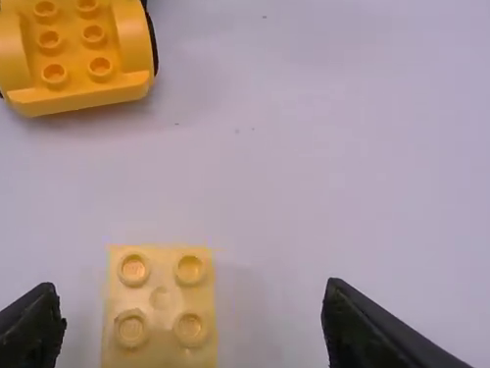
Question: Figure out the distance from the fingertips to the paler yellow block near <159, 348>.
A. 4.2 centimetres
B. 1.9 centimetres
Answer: B

